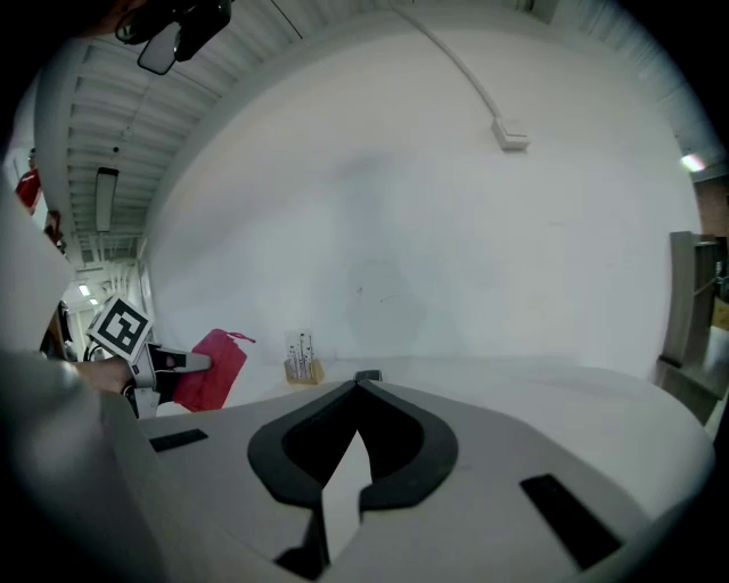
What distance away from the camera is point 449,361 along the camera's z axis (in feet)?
1.326

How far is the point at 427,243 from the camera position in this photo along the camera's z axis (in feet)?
1.319

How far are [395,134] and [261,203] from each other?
50.8cm

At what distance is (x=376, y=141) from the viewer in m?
0.392

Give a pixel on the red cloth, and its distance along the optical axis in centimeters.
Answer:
(213, 369), 22.8 centimeters

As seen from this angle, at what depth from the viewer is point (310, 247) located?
1.646 ft

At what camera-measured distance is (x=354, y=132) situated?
1.323ft

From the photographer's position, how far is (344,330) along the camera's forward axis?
1.643 feet

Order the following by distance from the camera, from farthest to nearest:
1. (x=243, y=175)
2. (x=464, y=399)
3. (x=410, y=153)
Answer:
(x=243, y=175), (x=410, y=153), (x=464, y=399)

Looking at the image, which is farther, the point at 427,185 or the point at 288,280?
the point at 288,280

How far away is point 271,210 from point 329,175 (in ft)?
0.798

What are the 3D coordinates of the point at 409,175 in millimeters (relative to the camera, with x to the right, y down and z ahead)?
(116, -301, 386)

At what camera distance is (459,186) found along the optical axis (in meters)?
0.353

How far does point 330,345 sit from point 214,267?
0.693 m

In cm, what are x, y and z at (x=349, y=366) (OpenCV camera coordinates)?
(-4.4, 21.0, 47.0)

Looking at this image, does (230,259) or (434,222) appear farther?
(230,259)

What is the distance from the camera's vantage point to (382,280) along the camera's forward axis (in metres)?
0.452

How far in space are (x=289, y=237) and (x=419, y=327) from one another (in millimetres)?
480
